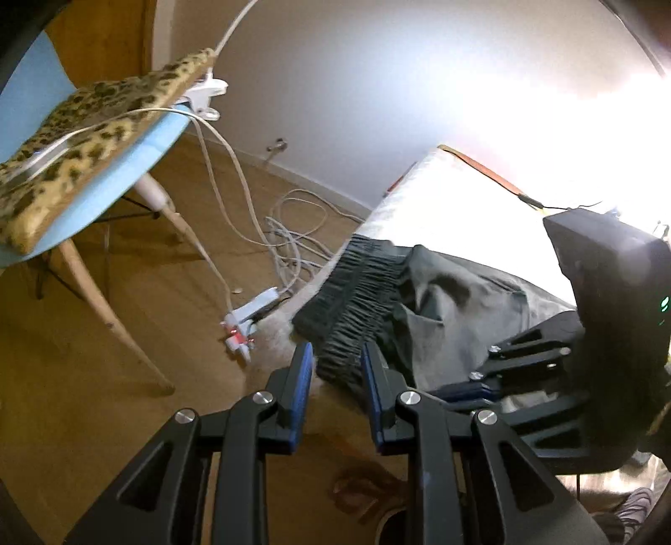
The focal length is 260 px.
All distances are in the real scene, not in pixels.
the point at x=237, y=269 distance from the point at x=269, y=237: 14.6 cm
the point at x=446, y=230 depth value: 29.3 cm
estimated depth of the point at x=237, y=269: 63.8 cm
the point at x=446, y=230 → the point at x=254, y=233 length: 57.3 cm
